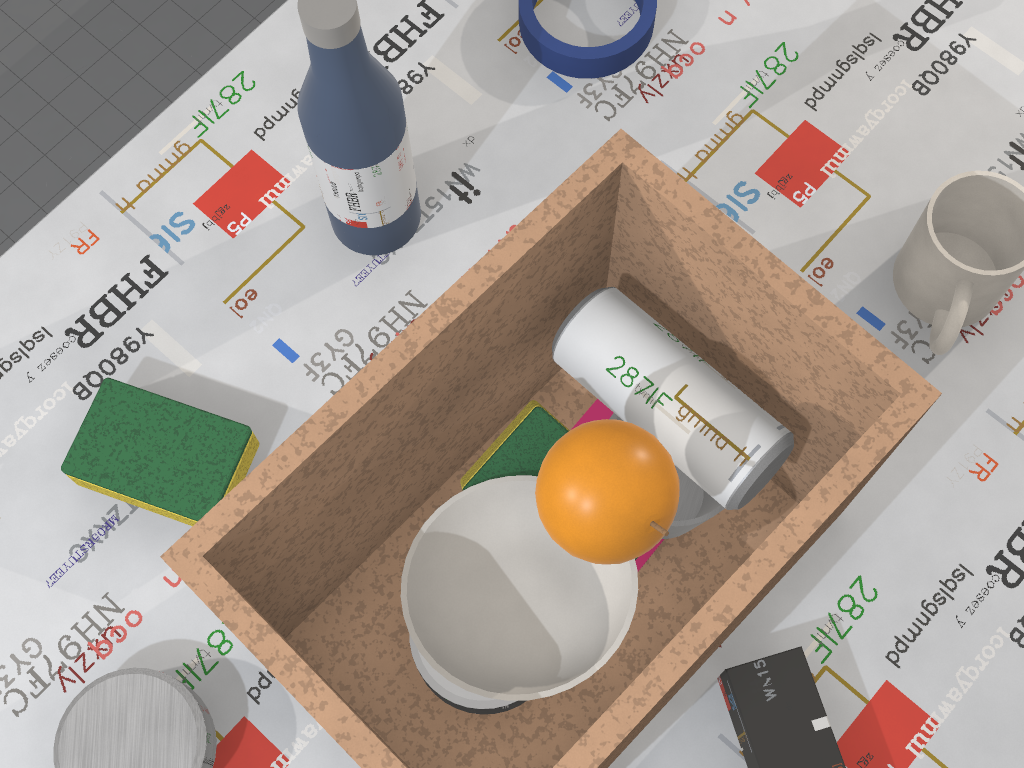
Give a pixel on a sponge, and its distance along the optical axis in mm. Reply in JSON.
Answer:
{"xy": [158, 452], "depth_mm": 821}

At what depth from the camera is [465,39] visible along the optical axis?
3.129 ft

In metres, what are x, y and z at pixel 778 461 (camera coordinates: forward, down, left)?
(0.719, 0.041, -0.140)

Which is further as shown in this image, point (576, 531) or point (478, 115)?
point (478, 115)

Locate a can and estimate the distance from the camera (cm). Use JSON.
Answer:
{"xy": [672, 396], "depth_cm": 71.5}

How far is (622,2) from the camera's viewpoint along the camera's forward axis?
963mm

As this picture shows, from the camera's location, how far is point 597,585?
68.7 centimetres

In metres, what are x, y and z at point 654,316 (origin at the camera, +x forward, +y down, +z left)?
(0.788, -0.039, -0.082)

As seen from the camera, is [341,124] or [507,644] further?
[341,124]

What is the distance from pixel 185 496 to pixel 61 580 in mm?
95

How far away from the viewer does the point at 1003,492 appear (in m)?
0.838

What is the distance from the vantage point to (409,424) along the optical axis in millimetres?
703

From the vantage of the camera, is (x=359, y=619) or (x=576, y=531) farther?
(x=359, y=619)

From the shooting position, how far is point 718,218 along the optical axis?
65.9 cm

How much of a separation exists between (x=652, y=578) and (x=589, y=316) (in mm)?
180

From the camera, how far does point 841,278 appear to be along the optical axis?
88.8 cm

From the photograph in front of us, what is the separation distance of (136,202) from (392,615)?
1.083 ft

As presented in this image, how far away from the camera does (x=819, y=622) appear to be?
0.812 meters

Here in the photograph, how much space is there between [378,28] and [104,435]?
34.5 centimetres
